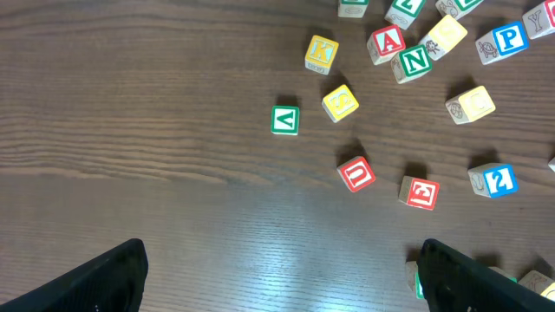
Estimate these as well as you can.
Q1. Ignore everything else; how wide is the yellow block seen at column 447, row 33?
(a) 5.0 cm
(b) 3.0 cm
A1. (b)

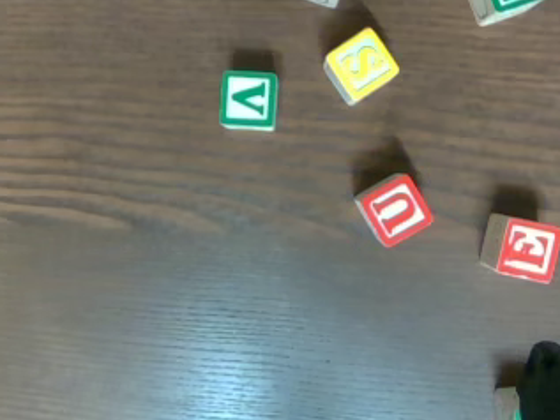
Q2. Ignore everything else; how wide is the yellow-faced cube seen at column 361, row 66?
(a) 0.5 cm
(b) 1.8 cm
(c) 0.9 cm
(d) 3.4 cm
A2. (d)

